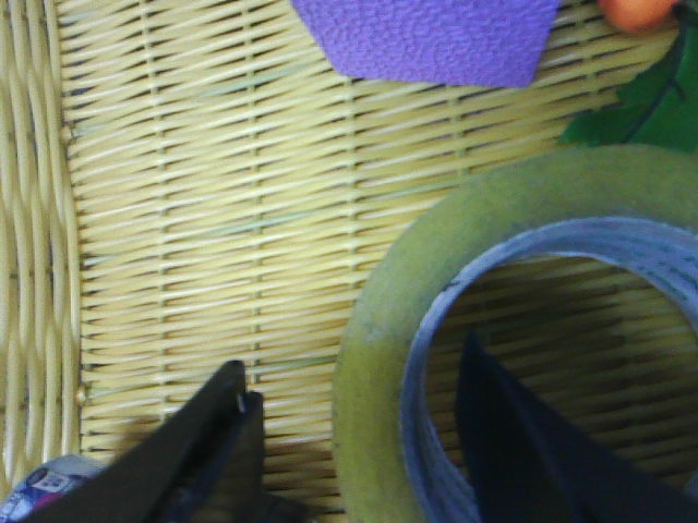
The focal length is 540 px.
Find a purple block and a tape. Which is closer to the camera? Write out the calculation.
Purple block: pixel (425, 37), depth ~ 13.5 cm
Tape: pixel (393, 328), depth ~ 11.4 cm
Comparison: 11.4 < 13.5
Closer to the camera: tape
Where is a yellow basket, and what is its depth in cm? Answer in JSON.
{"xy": [197, 218], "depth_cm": 18.5}
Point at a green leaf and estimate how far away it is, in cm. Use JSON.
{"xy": [644, 98], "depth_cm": 14.6}
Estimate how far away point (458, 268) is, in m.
0.114
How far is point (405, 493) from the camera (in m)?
0.110
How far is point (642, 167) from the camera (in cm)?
10.8
